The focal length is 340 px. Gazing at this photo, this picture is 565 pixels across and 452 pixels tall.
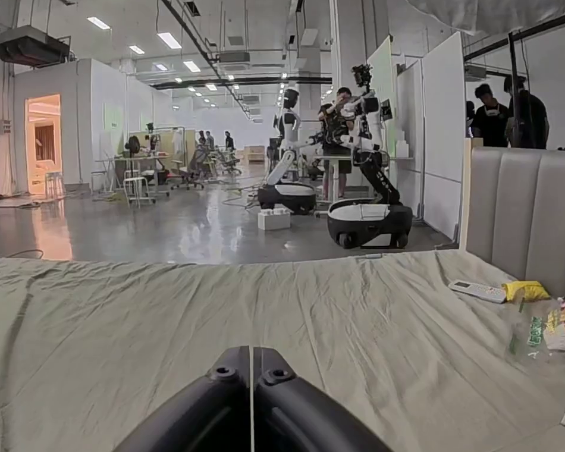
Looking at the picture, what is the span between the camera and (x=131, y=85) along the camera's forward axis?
6890 mm

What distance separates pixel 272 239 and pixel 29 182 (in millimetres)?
6251

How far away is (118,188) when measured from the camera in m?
6.488

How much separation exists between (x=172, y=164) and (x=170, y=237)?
368.1 centimetres

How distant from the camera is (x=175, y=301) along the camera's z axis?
761 mm

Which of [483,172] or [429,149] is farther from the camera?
[429,149]

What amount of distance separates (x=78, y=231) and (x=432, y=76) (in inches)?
169.94

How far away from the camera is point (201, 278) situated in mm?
913

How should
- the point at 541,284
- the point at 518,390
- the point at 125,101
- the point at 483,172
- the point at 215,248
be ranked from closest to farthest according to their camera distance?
1. the point at 518,390
2. the point at 541,284
3. the point at 483,172
4. the point at 215,248
5. the point at 125,101

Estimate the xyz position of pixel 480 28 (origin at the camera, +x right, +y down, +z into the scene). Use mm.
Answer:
(725, -685, 942)

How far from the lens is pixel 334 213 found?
2.843m

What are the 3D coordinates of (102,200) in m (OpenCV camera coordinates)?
(-3.269, -0.435, 5.560)

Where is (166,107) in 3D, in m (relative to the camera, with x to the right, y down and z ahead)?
(-2.589, -2.645, 6.956)

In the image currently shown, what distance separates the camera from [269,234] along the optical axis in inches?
131.96

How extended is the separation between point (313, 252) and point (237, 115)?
16.887 feet

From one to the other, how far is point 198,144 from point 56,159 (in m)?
3.326

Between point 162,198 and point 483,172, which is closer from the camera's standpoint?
point 483,172

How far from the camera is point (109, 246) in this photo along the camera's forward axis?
309.4cm

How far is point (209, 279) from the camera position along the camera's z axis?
903mm

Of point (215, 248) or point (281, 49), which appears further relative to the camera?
point (281, 49)

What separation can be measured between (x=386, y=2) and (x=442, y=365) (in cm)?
696.1

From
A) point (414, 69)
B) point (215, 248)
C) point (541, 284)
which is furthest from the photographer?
point (414, 69)

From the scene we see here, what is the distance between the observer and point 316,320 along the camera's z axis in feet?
2.248
